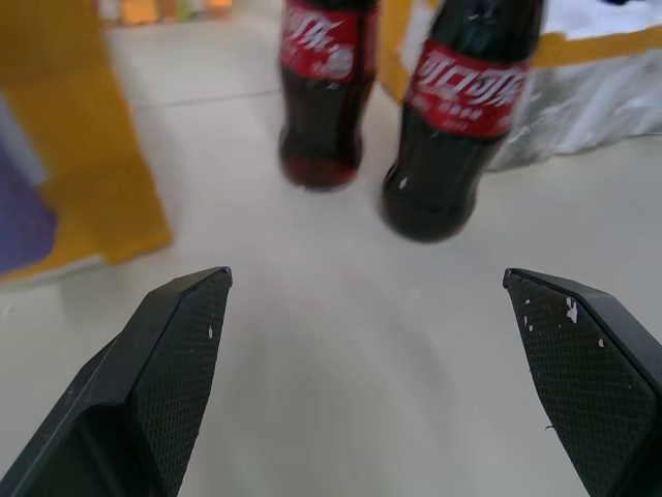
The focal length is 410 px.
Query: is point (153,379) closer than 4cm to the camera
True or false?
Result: False.
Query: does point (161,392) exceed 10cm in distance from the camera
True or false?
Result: False.
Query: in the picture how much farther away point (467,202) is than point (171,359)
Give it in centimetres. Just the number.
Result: 16.5
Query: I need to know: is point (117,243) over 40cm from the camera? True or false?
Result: False.
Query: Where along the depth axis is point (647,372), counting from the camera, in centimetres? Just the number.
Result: 6.1
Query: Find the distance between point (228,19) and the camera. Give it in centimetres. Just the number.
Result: 44.1
